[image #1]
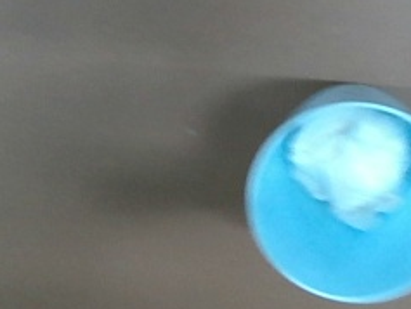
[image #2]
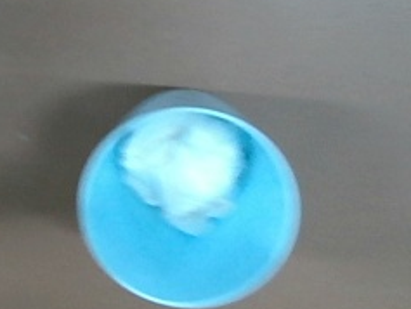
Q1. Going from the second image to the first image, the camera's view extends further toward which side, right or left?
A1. left

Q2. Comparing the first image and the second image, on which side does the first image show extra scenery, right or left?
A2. left

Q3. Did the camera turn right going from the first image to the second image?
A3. yes

